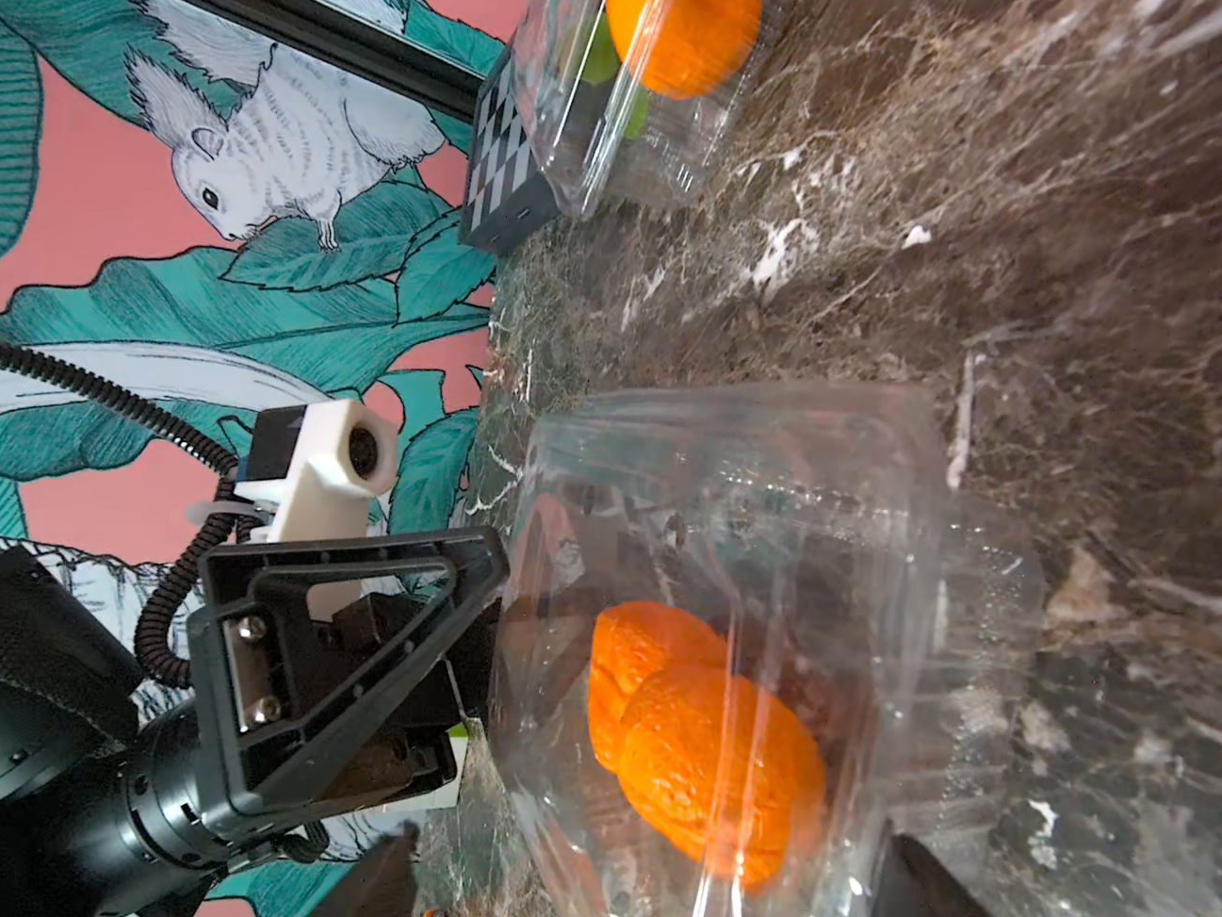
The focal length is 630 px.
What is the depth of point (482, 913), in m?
0.420
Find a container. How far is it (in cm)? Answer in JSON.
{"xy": [630, 84], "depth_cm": 23.3}
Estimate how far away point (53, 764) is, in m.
0.191
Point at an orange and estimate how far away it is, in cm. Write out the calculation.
Pixel: (706, 13)
Endpoints: (607, 10), (760, 10)
Apparent size = 760 − 607 = 153 px
Physical size ≈ 6.0 cm
Depth = focal length × physical size / apparent size = 630 × 6.0 / 153 = 24.7 cm
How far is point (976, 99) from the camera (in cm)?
17.2
